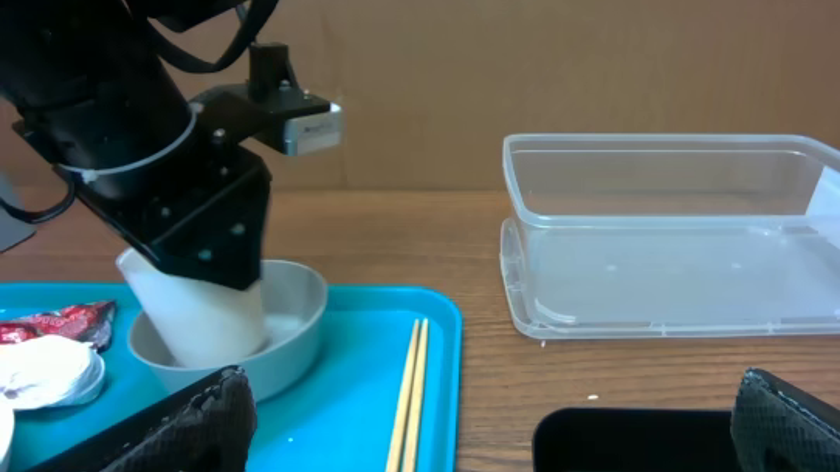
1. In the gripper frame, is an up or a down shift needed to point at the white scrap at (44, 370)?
down
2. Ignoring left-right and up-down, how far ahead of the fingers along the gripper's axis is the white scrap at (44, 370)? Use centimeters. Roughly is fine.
16 cm
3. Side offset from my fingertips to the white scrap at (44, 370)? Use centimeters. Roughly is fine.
27 cm to the left
